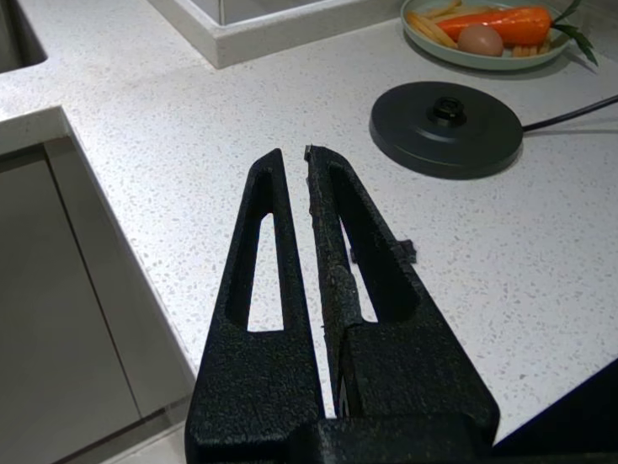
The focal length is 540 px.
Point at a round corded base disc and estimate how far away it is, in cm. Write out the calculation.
Location: (445, 129)
Opposite edges: (369, 120), (522, 141)
Apparent size = sqrt((522 - 369)**2 + (141 - 120)**2) = 154 px
Real size ~ 13.7 cm
Depth = focal length * real size / apparent size = 540 * 13.7 / 154 = 48.0 cm
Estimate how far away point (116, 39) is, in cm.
67.5
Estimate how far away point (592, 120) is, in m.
0.53
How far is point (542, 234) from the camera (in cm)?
42.0
